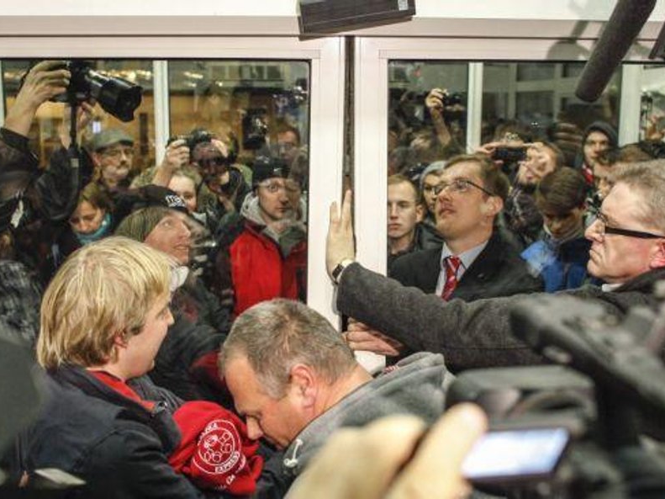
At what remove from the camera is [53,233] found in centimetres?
210

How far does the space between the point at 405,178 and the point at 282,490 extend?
84 cm

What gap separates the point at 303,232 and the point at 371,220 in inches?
7.1

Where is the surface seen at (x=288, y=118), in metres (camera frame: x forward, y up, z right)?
(2.04, 0.33, -0.11)

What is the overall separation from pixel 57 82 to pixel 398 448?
1.69m

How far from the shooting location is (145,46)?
6.44 ft

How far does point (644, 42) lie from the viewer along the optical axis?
2016 millimetres

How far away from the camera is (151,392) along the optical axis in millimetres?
1897

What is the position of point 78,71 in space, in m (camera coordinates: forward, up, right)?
(1.99, 0.44, -0.63)

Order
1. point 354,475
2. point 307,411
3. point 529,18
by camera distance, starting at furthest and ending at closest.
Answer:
point 529,18
point 307,411
point 354,475

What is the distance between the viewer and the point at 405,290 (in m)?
1.85

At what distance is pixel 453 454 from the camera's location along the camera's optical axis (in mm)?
549

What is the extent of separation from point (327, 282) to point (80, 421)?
82 cm

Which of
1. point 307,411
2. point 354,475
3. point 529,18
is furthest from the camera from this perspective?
point 529,18

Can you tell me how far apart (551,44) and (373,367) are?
0.95 metres

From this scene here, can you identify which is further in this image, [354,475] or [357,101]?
[357,101]

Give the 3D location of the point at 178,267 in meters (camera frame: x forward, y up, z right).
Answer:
(2.11, -0.05, -0.40)

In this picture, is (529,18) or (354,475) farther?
(529,18)

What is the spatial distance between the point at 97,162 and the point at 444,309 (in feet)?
3.14

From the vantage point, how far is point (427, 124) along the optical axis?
2.07 metres

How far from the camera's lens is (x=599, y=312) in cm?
64

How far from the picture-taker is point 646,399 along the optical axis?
21.7 inches

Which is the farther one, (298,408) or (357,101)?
(357,101)
